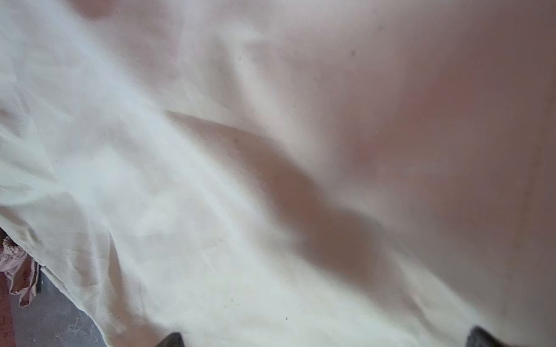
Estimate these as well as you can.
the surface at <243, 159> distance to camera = 12 centimetres
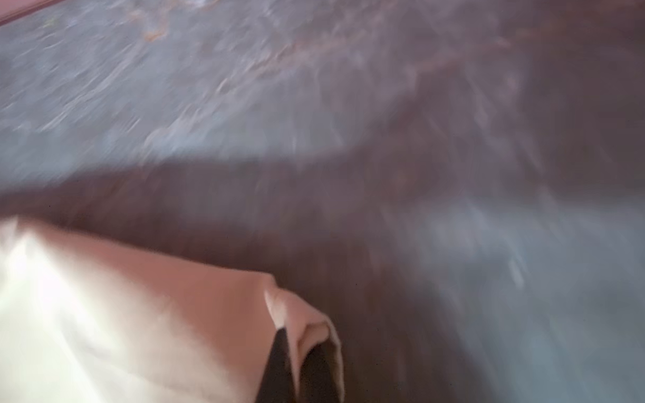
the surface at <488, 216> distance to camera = 13 centimetres
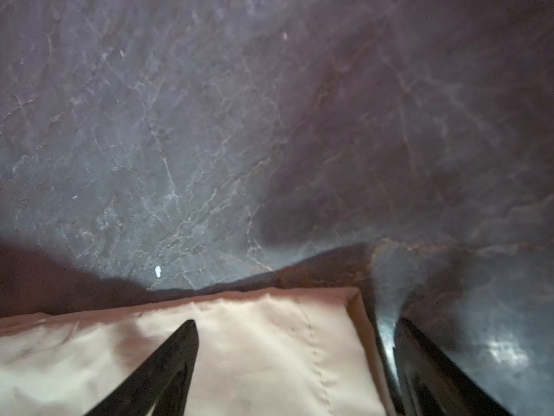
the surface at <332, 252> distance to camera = 10 centimetres
